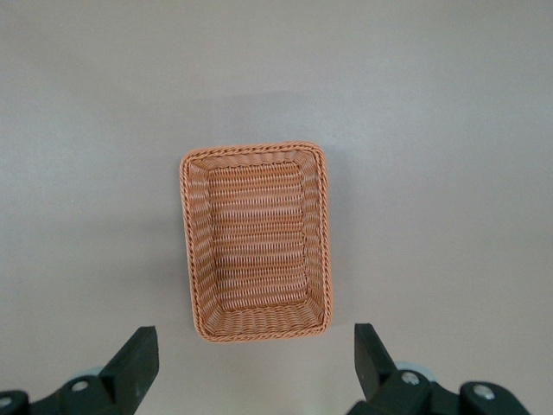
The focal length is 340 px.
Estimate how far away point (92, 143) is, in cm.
60.9
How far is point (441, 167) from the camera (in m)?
0.615
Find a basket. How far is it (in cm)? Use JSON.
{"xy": [256, 211], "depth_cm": 62.1}
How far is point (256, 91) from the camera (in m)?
0.598
